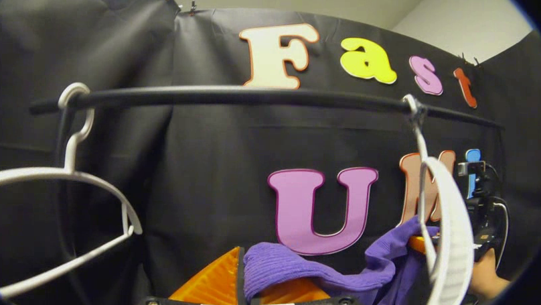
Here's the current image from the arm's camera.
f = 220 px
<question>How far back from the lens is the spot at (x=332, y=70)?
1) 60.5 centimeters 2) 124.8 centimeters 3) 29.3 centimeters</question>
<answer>1</answer>
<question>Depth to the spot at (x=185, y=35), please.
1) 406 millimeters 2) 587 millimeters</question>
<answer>2</answer>
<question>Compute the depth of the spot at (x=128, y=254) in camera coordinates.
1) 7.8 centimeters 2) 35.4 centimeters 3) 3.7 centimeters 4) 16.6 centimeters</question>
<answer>2</answer>
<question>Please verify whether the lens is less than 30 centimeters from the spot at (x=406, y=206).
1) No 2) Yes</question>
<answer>1</answer>
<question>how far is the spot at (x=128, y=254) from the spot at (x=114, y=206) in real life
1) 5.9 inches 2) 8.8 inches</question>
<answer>1</answer>
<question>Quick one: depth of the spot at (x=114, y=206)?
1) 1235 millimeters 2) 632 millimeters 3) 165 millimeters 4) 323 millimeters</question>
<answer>4</answer>
